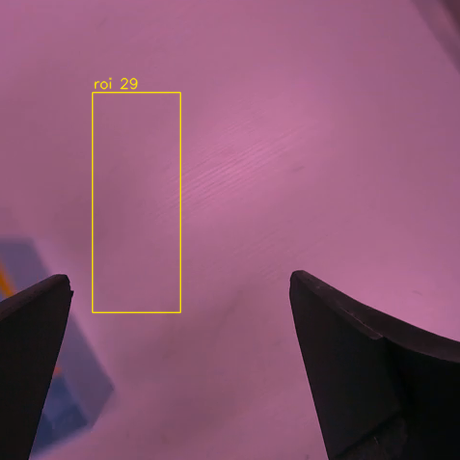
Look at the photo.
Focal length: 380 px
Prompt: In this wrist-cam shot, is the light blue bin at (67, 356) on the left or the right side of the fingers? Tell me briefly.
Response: Left, no doubt.

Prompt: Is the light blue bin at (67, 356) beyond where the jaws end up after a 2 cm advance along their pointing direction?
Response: Yes

